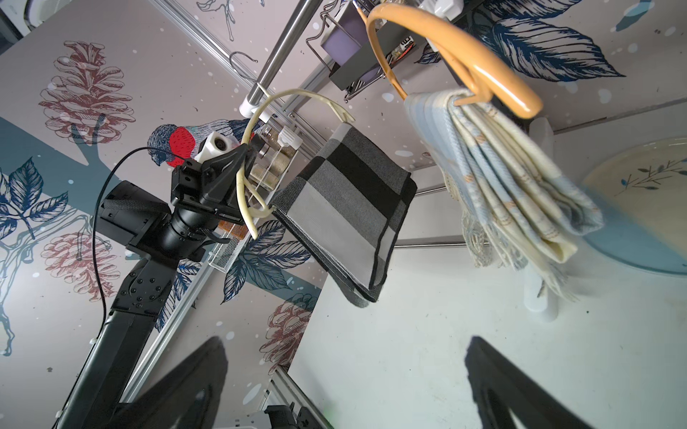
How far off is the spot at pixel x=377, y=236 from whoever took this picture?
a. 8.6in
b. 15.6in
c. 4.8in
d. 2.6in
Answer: b.
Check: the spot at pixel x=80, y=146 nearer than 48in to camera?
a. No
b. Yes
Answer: b.
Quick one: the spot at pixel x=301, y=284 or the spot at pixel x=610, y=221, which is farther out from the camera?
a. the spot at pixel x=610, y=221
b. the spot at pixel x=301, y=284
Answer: b.
